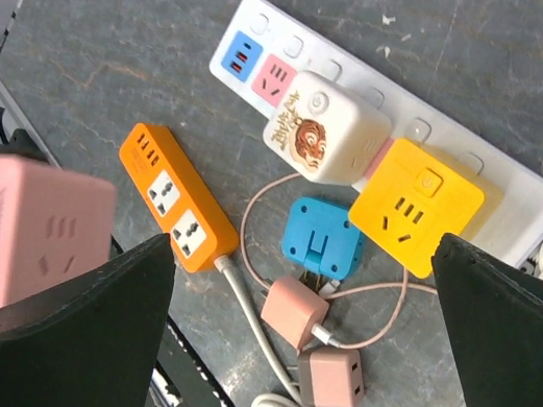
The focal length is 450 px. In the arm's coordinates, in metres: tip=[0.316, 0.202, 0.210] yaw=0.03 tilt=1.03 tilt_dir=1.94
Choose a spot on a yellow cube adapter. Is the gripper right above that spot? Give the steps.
Yellow cube adapter: at (425, 199)
Going straight down, the gripper lands at: (406, 231)
Error right in the image ≈ 0.012 m
Error up in the image ≈ 0.018 m
Image right, in the arm's axes = (cos(yaw), sin(yaw)) = (cos(0.03), sin(0.03)) = (1.000, 0.030)
Image up, in the arm's axes = (-sin(yaw), cos(yaw)) = (-0.030, 1.000)
Move = error right × image right + error up × image up = 0.012 × (1.000, 0.030) + 0.018 × (-0.030, 1.000) = (0.011, 0.018) m
Target = tip + move = (0.316, 0.202) + (0.011, 0.018) = (0.327, 0.220) m
Length of the move = √(0.011² + 0.018²) = 0.021 m
Lined up (within 0.02 m)? 0.021 ≥ 0.02, so no
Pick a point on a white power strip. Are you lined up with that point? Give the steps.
White power strip: at (272, 48)
Going straight down, the gripper lands at: (406, 231)
Error right in the image ≈ -0.127 m
Error up in the image ≈ 0.146 m
Image right, in the arm's axes = (cos(yaw), sin(yaw)) = (cos(0.03), sin(0.03)) = (1.000, 0.030)
Image up, in the arm's axes = (-sin(yaw), cos(yaw)) = (-0.030, 1.000)
Move = error right × image right + error up × image up = -0.127 × (1.000, 0.030) + 0.146 × (-0.030, 1.000) = (-0.131, 0.142) m
Target = tip + move = (0.316, 0.202) + (-0.131, 0.142) = (0.185, 0.344) m
Length of the move = √((-0.131)² + 0.142²) = 0.193 m
Lined up (within 0.02 m)? 0.193 ≥ 0.02, so no
